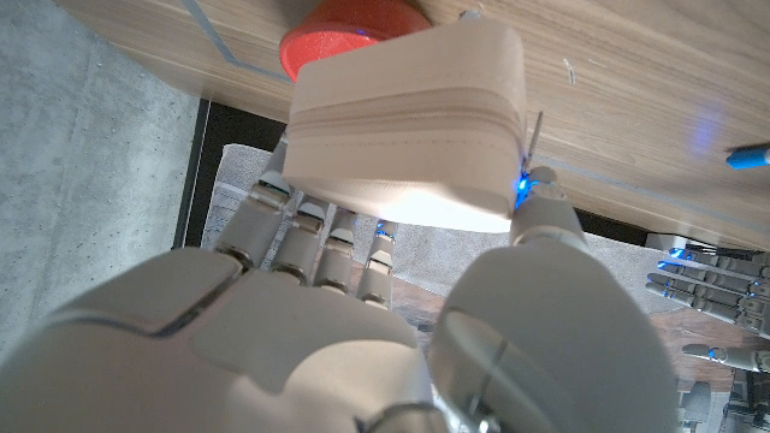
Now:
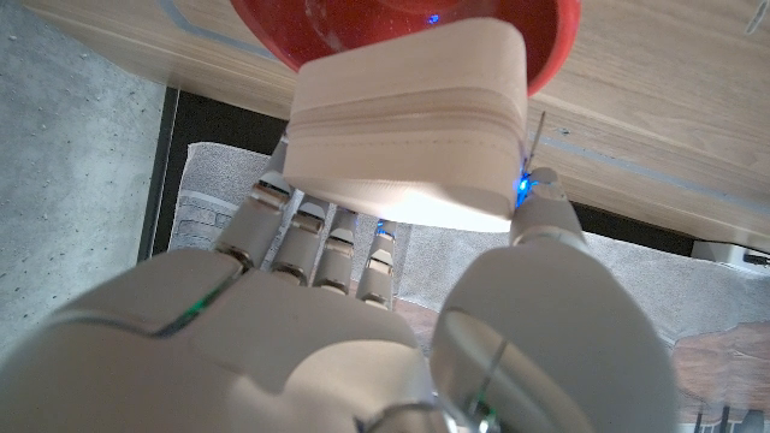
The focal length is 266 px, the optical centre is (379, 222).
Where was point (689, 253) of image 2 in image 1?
[643, 243]
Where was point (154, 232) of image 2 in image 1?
[188, 217]
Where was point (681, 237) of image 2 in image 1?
[635, 230]
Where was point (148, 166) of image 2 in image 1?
[181, 163]
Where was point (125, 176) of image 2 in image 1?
[164, 171]
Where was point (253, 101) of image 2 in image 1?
[271, 111]
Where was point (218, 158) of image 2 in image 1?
[244, 157]
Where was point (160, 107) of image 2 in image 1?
[192, 115]
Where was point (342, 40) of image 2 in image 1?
hidden
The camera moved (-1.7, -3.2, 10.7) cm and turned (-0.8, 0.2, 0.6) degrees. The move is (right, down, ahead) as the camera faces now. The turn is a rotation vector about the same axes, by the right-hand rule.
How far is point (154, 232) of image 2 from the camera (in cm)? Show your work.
Same point in image 1: (188, 217)
Lens distortion: small
Without the rotation = (188, 217) rotated by (0.8, -0.2, -0.6) degrees = (186, 215)
Disparity in x = 186 - 154 = 32 px
Pixels from centre = 186 - 379 = -193 px
Depth = (focal length * move right - pixels from centre * move ahead) / disparity = (266 * (-1.7) - (-193) * 10.7) / 32 = (-452.2 - (-2065.1)) / 32 = 1612.9 / 32 = 50.4 cm
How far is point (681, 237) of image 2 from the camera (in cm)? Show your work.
Same point in image 1: (635, 230)
Lens distortion: small
Without the rotation = (635, 230) rotated by (0.8, -0.2, -0.6) degrees = (633, 224)
Disparity in x = 633 - 681 = -48 px
Pixels from centre = 633 - 379 = 254 px
Depth = (focal length * move right - pixels from centre * move ahead) / disparity = (266 * (-1.7) - 254 * 10.7) / (-48) = (-452.2 - 2717.8) / (-48) = -3170 / (-48) = 66.0 cm
